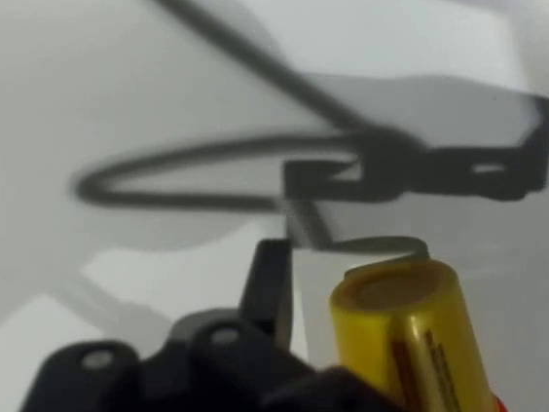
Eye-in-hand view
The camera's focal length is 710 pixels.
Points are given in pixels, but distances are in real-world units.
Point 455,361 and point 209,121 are 4 inches apart.
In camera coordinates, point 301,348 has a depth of 9 inches.
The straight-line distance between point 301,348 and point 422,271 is 2 inches.
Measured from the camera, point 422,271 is 8 inches away.
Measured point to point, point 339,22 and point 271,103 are 1 inch apart.
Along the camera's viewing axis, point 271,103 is 8 inches out.
